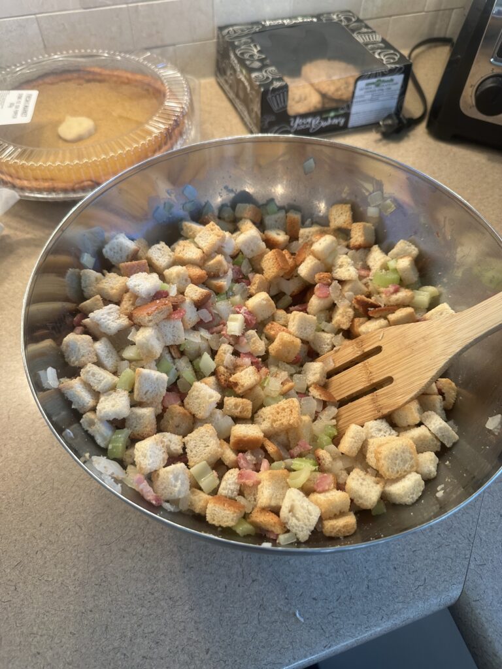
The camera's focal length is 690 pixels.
* **the white label on container at (374, 99) depth (from camera):** 33.5 inches
* **the bakery box at (310, 74) ↔ the white label on container at (374, 99) distance:** 3.6 inches
* **point (361, 317) vs the bakery box at (310, 74) nearer camera:** point (361, 317)
* **point (194, 180) z distance from camera:** 28.2 inches
* **line length point (16, 221) to point (269, 196):** 11.2 inches
